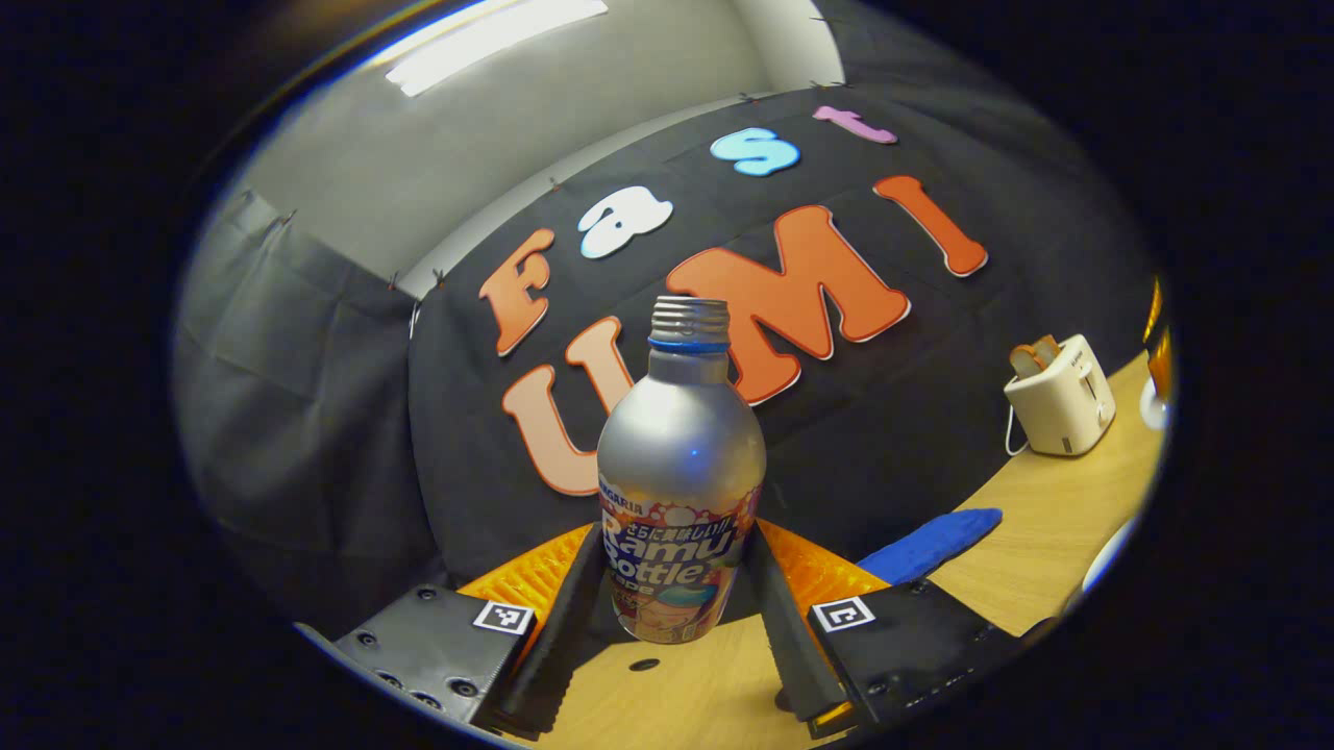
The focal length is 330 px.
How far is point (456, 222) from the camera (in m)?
1.135
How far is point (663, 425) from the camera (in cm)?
9.3
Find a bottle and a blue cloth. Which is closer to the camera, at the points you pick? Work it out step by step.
Bottle: pixel (683, 441), depth ≈ 9.1 cm
Blue cloth: pixel (891, 571), depth ≈ 29.0 cm
Depths: 9.1 < 29.0
Closer to the camera: bottle
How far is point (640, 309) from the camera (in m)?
0.570
